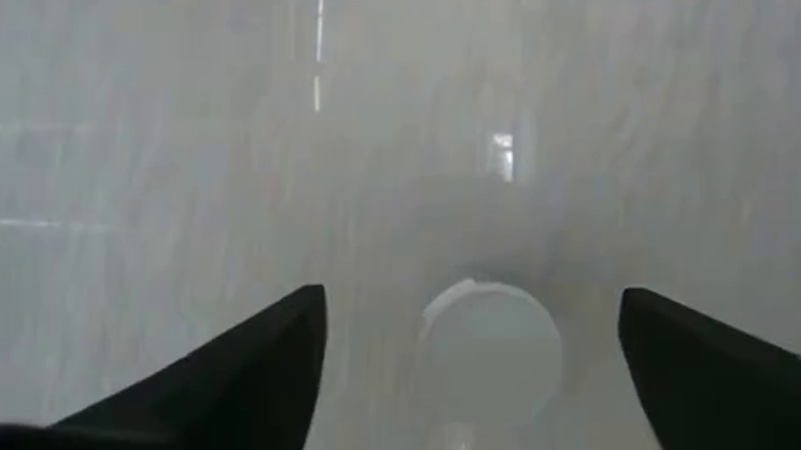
Q: The white cap — how wide is it in reality?
A: about 2.4 centimetres
Q: So how far away from us is the white cap in this picture?
A: about 9.8 centimetres
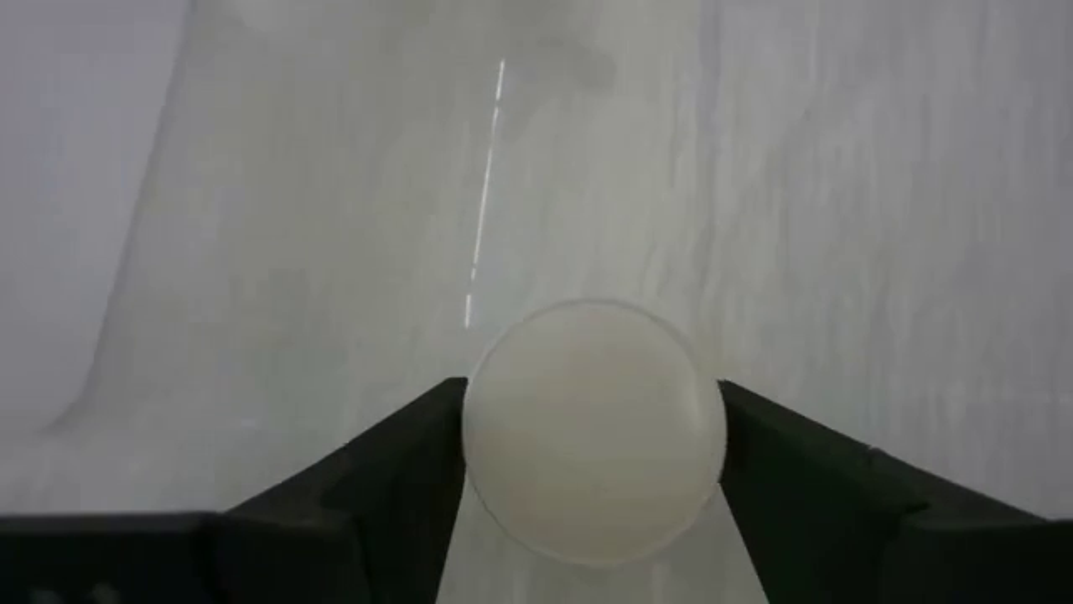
Q: So how far away from us is the white cap in this picture?
A: about 8.7 centimetres
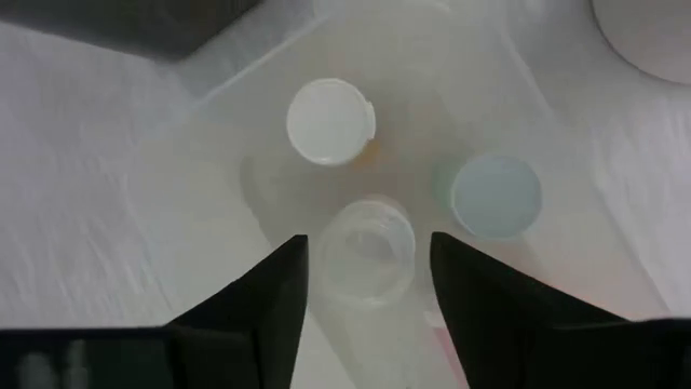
Q: So how far away from us is the pale blue-capped bottle at pixel column 496, row 195 in this picture?
A: about 10.4 centimetres
